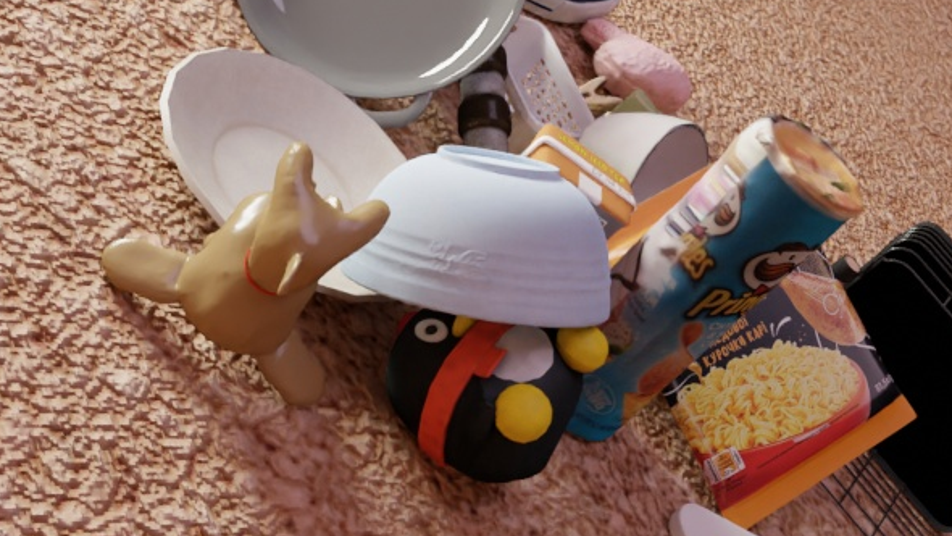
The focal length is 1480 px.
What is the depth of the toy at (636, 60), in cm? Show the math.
Opposite edges: (581, 35), (692, 93)
Physical size ≈ 11.0 cm
Size in the image = √((692 - 581)² + (93 - 35)²) = 125 px
Depth = focal length × physical size / size in the image = 1480 × 11.0 / 125 = 130.2 cm
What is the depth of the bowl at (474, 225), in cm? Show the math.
Opposite edges: (338, 266), (607, 317)
Physical size ≈ 14.8 cm
Size in the image = √((607 - 338)² + (317 - 266)²) = 274 px
Depth = focal length × physical size / size in the image = 1480 × 14.8 / 274 = 79.9 cm
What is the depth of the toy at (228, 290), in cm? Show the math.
Opposite edges: (106, 247), (323, 392)
Physical size ≈ 13.0 cm
Size in the image = √((323 - 106)² + (392 - 247)²) = 261 px
Depth = focal length × physical size / size in the image = 1480 × 13.0 / 261 = 73.7 cm
